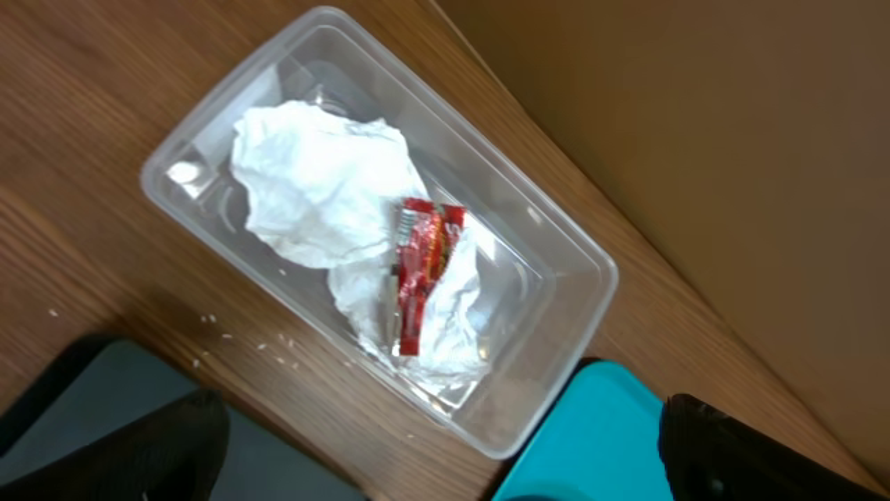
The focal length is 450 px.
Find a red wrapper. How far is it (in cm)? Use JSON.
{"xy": [431, 221], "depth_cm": 40.0}
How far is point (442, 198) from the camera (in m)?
0.436
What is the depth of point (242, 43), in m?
0.404
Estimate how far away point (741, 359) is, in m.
0.548
